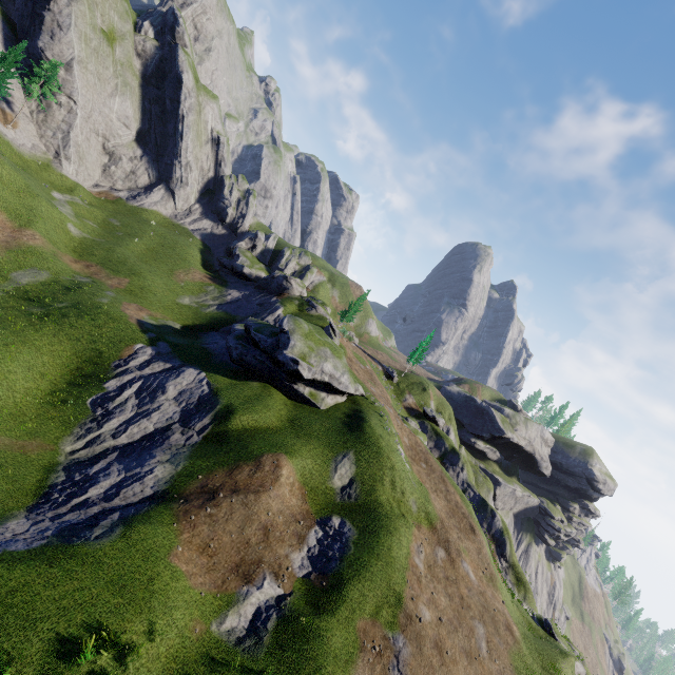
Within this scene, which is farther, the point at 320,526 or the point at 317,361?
the point at 317,361

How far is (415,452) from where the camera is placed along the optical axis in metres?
40.1

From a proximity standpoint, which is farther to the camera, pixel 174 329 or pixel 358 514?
pixel 174 329

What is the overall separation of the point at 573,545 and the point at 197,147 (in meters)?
122

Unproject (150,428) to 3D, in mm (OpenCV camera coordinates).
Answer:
(-15323, 7467, 27625)

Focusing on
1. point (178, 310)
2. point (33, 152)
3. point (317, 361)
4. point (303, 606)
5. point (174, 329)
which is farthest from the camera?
point (33, 152)

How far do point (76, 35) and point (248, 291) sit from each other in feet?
160

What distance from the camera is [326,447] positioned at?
99.3ft

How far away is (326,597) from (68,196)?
6412cm

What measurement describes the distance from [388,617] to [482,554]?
50.5 feet

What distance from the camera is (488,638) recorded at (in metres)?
22.2

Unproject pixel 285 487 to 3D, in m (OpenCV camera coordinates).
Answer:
(-3.89, 11.20, 25.16)

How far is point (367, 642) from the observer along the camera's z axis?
17.6 metres

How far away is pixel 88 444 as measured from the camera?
83.2 feet

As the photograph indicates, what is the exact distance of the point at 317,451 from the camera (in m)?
29.5

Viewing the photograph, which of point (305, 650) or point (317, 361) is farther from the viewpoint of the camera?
point (317, 361)

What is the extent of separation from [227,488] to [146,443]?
27.3 feet

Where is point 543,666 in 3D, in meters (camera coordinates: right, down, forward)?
(13.98, 22.27, 22.88)

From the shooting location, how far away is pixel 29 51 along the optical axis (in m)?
52.8

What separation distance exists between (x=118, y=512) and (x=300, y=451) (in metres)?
13.1

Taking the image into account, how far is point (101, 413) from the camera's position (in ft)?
90.9

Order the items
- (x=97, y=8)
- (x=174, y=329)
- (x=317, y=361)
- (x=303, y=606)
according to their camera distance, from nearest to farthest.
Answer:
(x=303, y=606), (x=317, y=361), (x=174, y=329), (x=97, y=8)

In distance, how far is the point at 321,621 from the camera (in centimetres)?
1733
